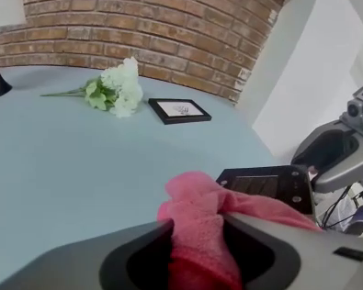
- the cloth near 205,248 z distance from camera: 7.8 cm.
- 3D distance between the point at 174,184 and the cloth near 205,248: 5.7 cm.
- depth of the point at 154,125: 30.2 cm.
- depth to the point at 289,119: 54.4 cm.
